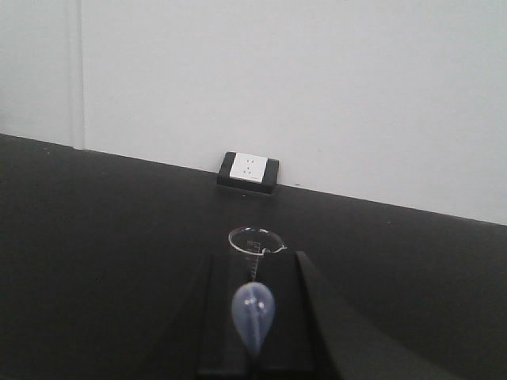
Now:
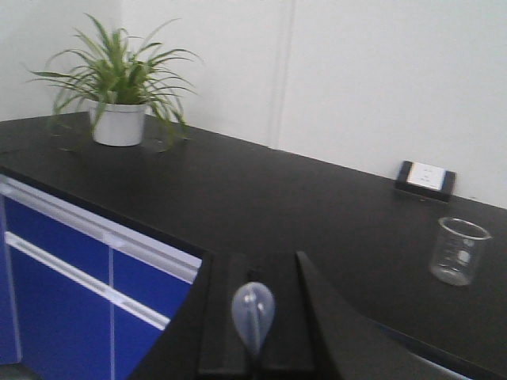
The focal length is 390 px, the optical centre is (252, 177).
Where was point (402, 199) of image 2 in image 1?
[221, 198]
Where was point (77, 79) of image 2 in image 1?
out of view
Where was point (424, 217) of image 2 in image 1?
[240, 217]
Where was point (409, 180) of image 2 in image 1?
[231, 174]
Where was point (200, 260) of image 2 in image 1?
out of view
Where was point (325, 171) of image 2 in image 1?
[138, 172]
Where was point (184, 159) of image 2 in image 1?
out of view
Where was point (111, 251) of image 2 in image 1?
out of view
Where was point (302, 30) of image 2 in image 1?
[89, 0]
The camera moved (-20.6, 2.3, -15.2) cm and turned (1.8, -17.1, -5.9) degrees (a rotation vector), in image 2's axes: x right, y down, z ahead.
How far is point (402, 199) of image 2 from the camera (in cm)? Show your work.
Match in image 1: (221, 198)
Lens distortion: small
Without the rotation = (221, 198) rotated by (-1.8, 17.1, 5.9) degrees = (336, 214)
Shift in x = 336 - 402 = -66 px
Pixels from centre = 336 - 252 = 84 px
Depth = (focal length * move right - pixels from centre * move ahead) / shift = (390 * (-20.6) - 84 * (-15.2)) / (-66) = (-8034 - (-1276.8)) / (-66) = -6757.2 / (-66) = 102.4 cm
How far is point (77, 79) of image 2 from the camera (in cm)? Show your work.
Match in image 1: out of view, so can't triangulate
Estimated depth ~ 109.3 cm
